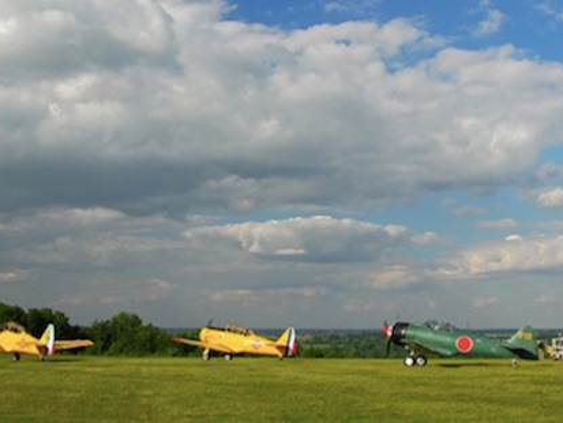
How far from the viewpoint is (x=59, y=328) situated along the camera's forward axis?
79404 millimetres

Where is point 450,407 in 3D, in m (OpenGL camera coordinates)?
(3.34, -3.87, -14.84)

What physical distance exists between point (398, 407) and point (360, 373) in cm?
1053

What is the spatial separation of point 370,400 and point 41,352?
20.0 meters

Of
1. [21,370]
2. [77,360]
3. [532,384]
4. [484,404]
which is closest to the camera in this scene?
[484,404]

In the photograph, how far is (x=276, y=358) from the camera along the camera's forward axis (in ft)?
127

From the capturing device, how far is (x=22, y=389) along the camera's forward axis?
1818cm

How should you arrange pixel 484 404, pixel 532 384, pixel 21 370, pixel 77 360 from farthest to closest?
pixel 77 360 > pixel 21 370 > pixel 532 384 > pixel 484 404

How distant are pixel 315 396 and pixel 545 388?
6.45 m

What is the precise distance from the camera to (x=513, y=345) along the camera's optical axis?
96.0 feet

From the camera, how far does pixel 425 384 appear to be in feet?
67.0

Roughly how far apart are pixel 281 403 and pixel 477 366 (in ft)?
53.3

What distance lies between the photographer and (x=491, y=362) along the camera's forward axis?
3329 cm

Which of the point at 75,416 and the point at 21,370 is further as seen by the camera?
the point at 21,370

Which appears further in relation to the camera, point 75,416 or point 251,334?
point 251,334

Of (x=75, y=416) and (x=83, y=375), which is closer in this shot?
(x=75, y=416)

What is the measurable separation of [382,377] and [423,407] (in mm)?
8592

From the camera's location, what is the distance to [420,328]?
30.0 m

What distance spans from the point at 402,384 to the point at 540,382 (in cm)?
393

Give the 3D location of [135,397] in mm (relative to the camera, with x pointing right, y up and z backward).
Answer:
(-3178, -4056, -16420)

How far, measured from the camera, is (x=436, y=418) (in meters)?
13.1

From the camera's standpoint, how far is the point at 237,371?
25624 millimetres

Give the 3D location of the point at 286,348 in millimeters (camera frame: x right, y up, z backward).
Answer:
(261, -6503, -35686)
